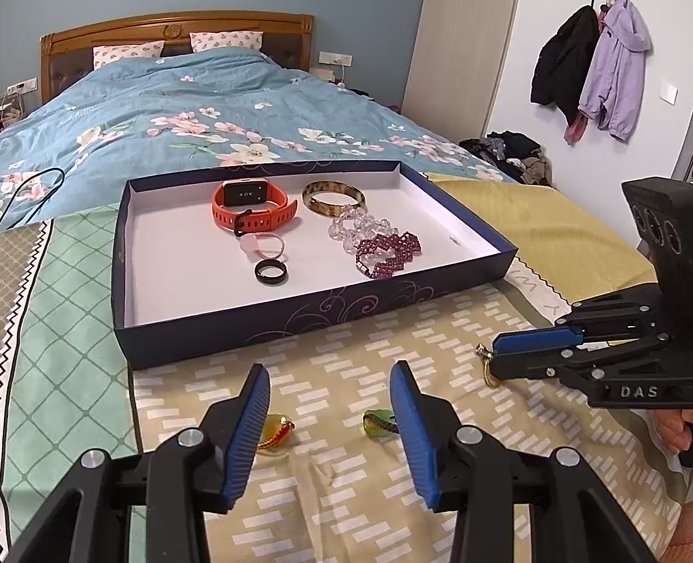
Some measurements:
The camera is separated from the floral quilt seen at (131, 109) by 676 millimeters.
From where the picture was taken, the amber pendant seen at (277, 430) is about 139 millimeters away.
The surface at (313, 394) has a depth from the camera of 168 millimeters.
Between the surface at (291, 453) and the surface at (586, 208), the more distant from the lens is the surface at (586, 208).
The surface at (500, 306) has a depth from the camera of 254 millimeters.
